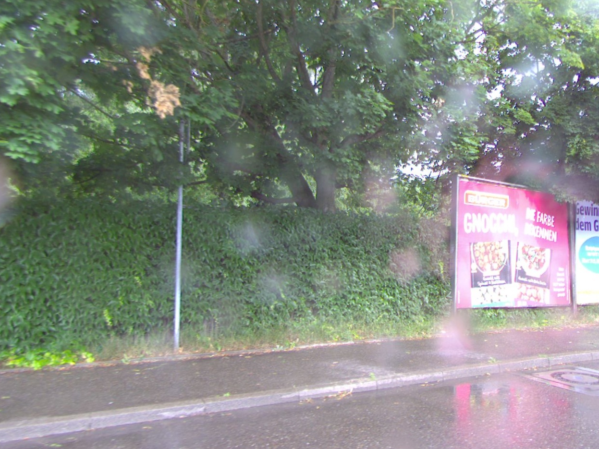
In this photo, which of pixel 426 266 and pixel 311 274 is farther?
pixel 426 266

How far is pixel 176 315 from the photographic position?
7127 millimetres

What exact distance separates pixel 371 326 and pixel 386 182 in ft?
12.9

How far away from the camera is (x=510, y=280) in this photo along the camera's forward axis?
400 inches

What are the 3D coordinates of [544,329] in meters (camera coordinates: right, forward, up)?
(4.90, 8.96, -2.02)

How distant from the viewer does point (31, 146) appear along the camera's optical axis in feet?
14.8

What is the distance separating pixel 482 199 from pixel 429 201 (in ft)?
4.75

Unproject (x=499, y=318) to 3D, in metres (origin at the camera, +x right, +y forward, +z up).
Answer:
(4.21, 9.52, -1.88)

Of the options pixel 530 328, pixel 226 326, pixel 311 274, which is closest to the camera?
pixel 226 326

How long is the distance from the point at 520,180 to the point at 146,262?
8136 mm

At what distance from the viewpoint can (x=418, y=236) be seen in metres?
9.35

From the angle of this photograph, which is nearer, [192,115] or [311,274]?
[192,115]

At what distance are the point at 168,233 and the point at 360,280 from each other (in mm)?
3453

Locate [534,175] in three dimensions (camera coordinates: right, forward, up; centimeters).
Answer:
(540, 1044, 108)

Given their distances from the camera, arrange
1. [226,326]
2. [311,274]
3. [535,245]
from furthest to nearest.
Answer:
1. [535,245]
2. [311,274]
3. [226,326]

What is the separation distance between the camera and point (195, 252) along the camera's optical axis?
747cm

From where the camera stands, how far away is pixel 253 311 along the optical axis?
25.6ft

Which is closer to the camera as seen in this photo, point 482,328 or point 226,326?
point 226,326

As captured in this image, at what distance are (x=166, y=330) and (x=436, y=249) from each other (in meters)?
5.38

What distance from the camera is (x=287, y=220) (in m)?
8.22

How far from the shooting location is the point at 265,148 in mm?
7386

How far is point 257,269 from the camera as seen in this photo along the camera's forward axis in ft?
26.0

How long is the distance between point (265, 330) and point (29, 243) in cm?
353
